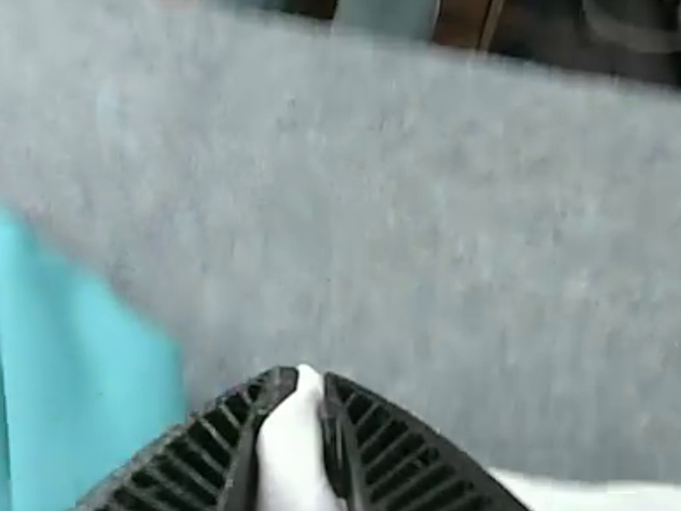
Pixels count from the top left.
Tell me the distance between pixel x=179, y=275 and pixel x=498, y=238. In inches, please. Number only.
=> 4.7
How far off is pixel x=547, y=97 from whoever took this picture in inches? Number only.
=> 13.6
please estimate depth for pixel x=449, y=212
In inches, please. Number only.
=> 12.1
